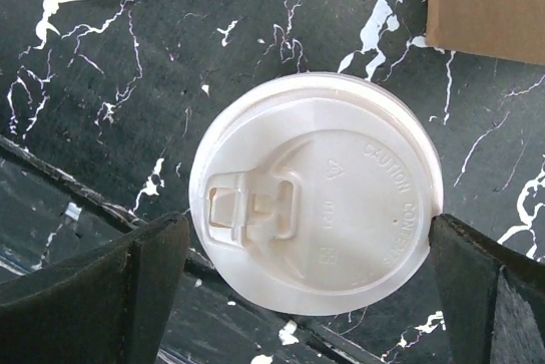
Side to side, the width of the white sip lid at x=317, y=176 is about 86 millimetres.
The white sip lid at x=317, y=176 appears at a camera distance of 142 millimetres.
